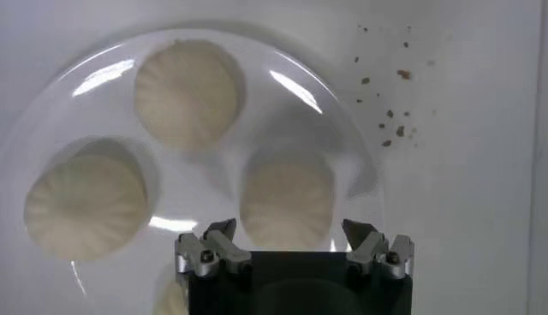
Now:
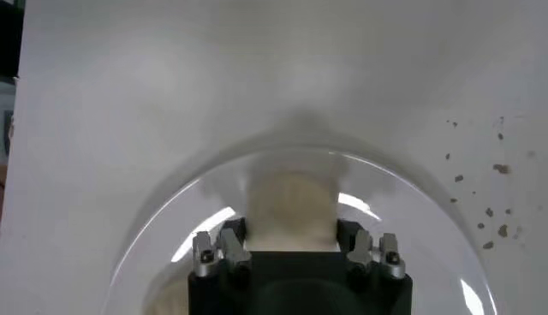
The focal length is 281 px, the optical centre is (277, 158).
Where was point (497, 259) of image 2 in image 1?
[394, 157]
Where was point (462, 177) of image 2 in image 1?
[369, 80]
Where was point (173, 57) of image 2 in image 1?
out of view
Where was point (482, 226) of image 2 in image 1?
[383, 126]
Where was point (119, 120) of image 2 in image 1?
out of view
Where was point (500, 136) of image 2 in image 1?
[405, 44]
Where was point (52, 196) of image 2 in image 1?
out of view
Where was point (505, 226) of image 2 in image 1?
[403, 127]
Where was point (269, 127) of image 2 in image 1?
[182, 19]
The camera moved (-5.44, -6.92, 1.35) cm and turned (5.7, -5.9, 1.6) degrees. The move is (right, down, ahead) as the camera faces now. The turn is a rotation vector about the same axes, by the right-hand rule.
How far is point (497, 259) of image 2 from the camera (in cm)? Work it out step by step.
Match in image 1: (394, 157)
Lens distortion: small
Without the rotation = (394, 157) rotated by (-5.7, 5.9, -1.6) degrees = (431, 182)
Parallax in y = 182 - 259 = -77 px
Pixels from centre = 182 - 158 = 24 px
Depth = (focal length * move down - pixels from centre * move ahead) / parallax = (281 * (-6.92) - 24 * 1.35) / (-77) = (-1944.52 - 32.4) / (-77) = -1976.92 / (-77) = 25.7 cm
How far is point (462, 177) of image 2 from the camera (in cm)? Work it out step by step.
Match in image 1: (369, 80)
Lens distortion: small
Without the rotation = (369, 80) rotated by (-5.7, 5.9, -1.6) degrees = (398, 104)
Parallax in y = 104 - 177 = -73 px
Pixels from centre = 104 - 158 = -54 px
Depth = (focal length * move down - pixels from centre * move ahead) / parallax = (281 * (-6.92) - (-54) * 1.35) / (-73) = (-1944.52 - (-72.9)) / (-73) = -1871.62 / (-73) = 25.6 cm
